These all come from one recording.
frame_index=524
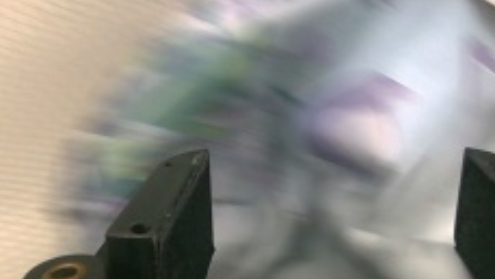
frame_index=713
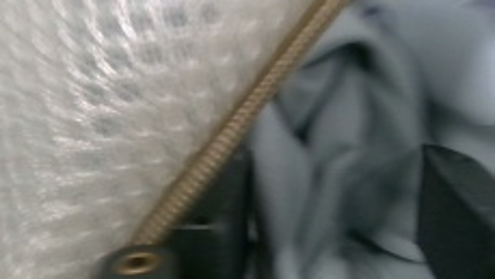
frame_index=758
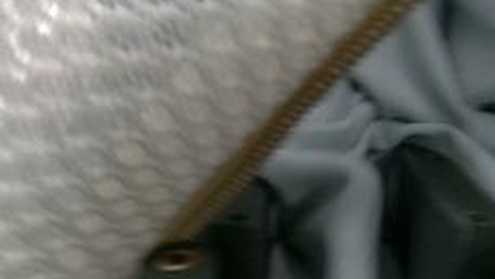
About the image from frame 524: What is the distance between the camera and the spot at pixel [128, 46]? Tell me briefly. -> The depth is 27.0 cm.
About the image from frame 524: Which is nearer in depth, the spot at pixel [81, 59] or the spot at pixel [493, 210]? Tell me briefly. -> It's the spot at pixel [493, 210].
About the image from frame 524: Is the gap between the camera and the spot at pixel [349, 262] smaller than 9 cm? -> no
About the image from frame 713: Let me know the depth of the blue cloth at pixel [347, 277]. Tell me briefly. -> That's 10.8 cm.
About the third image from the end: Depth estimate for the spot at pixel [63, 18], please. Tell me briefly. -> Roughly 28.8 cm from the viewpoint.
